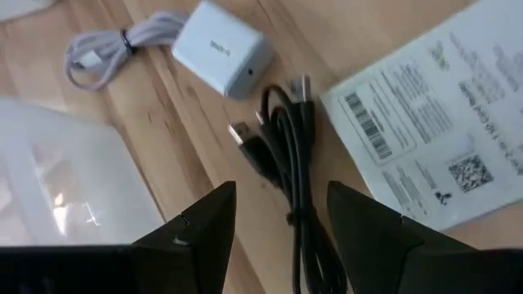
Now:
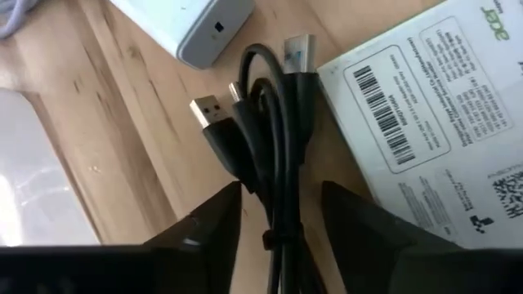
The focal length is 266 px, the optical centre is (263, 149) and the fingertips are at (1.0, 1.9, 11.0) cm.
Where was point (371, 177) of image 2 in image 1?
[363, 169]
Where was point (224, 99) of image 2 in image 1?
[253, 122]
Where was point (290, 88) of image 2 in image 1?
[296, 113]
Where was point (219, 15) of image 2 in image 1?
[251, 65]
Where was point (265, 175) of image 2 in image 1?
[284, 172]
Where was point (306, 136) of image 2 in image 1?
[314, 142]
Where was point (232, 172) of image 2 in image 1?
[262, 174]
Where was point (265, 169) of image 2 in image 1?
[285, 168]
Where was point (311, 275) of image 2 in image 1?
[324, 243]
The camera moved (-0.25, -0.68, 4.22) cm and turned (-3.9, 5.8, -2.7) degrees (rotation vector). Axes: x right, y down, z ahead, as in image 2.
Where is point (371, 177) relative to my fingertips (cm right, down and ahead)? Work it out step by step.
In image 1: (363, 169)
Lens distortion: small
Corrected for the turn = (363, 169) rotated by (3.9, -5.8, 2.7) degrees = (332, 154)
Disparity in x = 332 - 371 = -39 px
Pixels from centre = 332 - 263 = 69 px
Depth = (focal length * move right - pixels from centre * move ahead) / disparity = (266 * (-0.25) - 69 * 4.22) / (-39) = (-66.5 - 291.18) / (-39) = -357.68 / (-39) = 9.2 cm
Right of the camera = (x - centre x) * depth / focal length = (371 - 263) * 9.2 / 266 = 3.7 cm
Down from the camera = (y - centre y) * depth / focal length = (177 - 149) * 9.2 / 266 = 1.0 cm
From the fingertips = (right, down, depth) - fingertips = (3.7, 1.0, 9.2) - (1.0, 1.9, 11.0) = (2.7, -0.9, -1.8) cm
Between the fingers? maybe
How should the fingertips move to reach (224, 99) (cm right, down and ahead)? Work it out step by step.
In image 1: (253, 122)
Lens distortion: small
Corrected for the turn = (253, 122) rotated by (3.9, -5.8, 2.7) degrees = (227, 102)
Disparity in x = 227 - 224 = 3 px, too small to triangulate
Depth ≈ 11.5 cm
Right of the camera = (x - centre x) * depth / focal length = (224 - 263) * 11.5 / 266 = -1.7 cm
Down from the camera = (y - centre y) * depth / focal length = (99 - 149) * 11.5 / 266 = -2.2 cm
From the fingertips = (right, down, depth) - fingertips = (-1.7, -2.2, 11.5) - (1.0, 1.9, 11.0) = (-2.7, -4.1, 0.5) cm
Between the fingers? no
